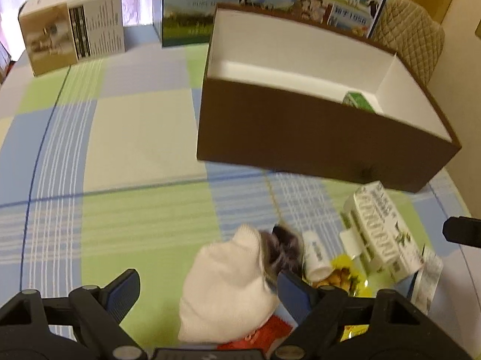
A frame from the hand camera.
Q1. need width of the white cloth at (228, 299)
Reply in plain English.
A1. Maybe 7 cm.

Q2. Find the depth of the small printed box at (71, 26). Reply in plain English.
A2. Estimated at 36 cm.

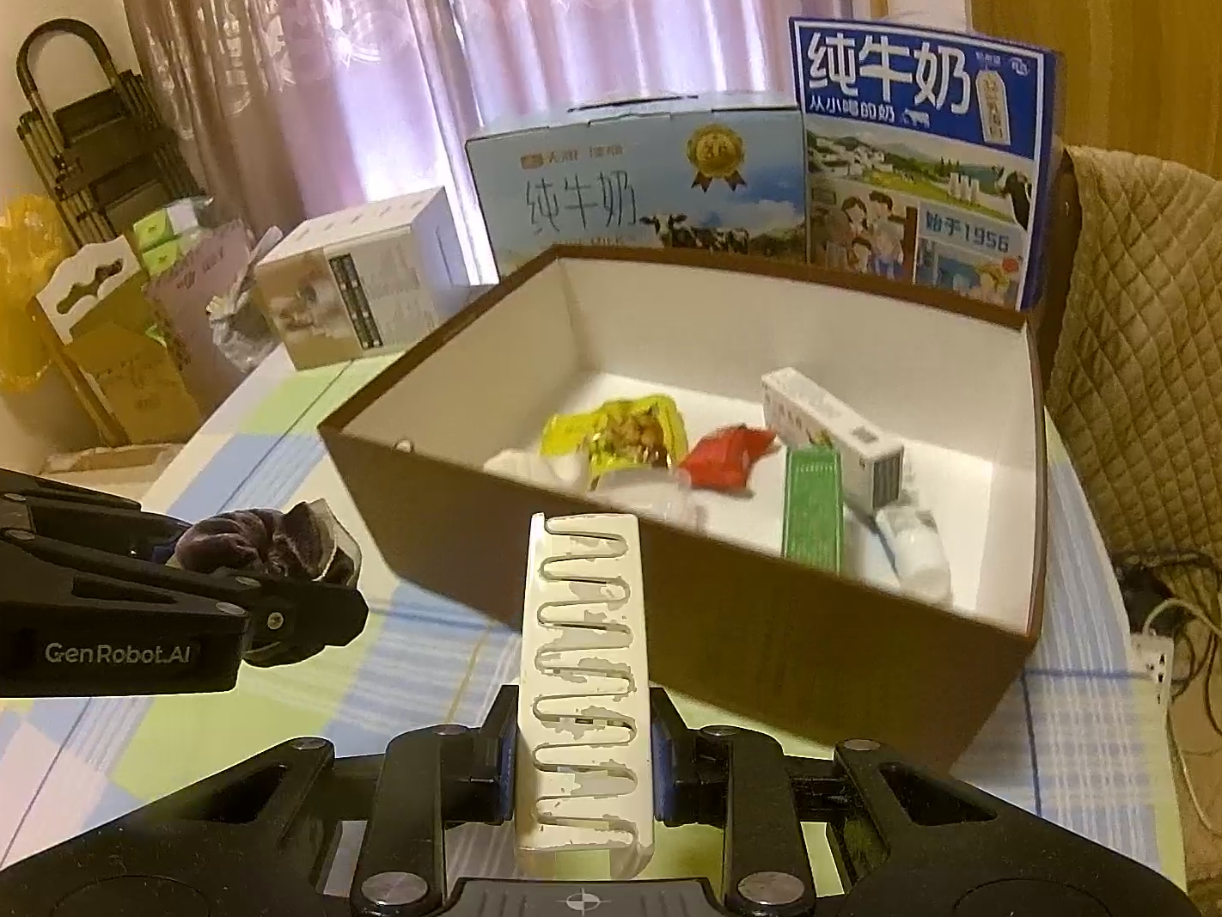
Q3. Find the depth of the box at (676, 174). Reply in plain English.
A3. Estimated at 45 cm.

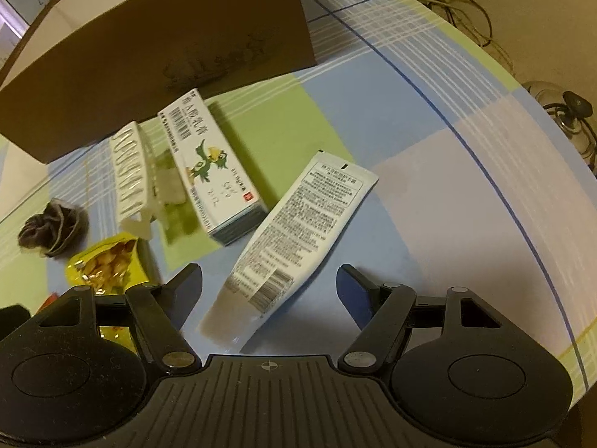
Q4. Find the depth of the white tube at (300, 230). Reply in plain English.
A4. Estimated at 18 cm.

